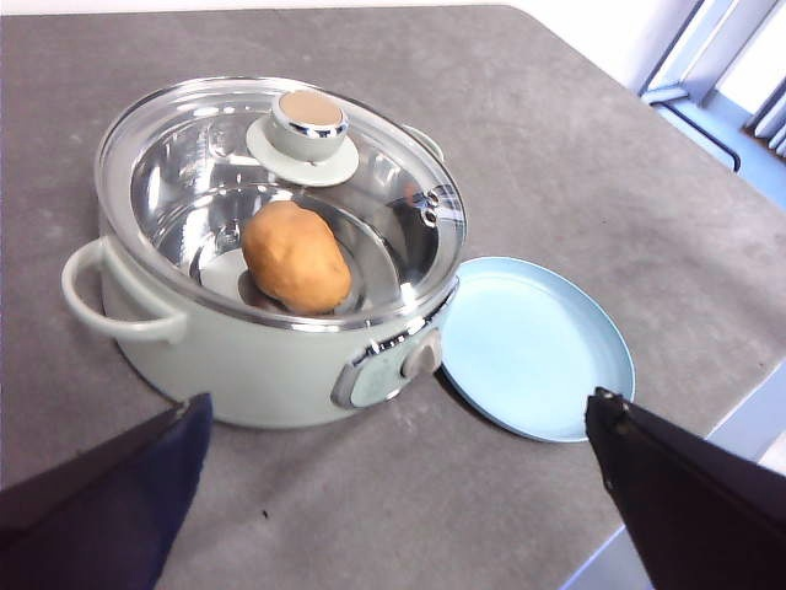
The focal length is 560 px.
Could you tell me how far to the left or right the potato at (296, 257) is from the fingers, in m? Left: 0.074 m
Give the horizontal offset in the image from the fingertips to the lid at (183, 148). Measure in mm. Left: 156 mm
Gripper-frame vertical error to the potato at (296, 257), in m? Down: 0.040 m
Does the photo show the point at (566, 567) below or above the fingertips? Below
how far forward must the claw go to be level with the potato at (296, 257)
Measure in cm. 26.0 cm
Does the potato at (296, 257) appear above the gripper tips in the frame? Yes
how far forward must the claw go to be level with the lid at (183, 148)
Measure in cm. 29.6 cm
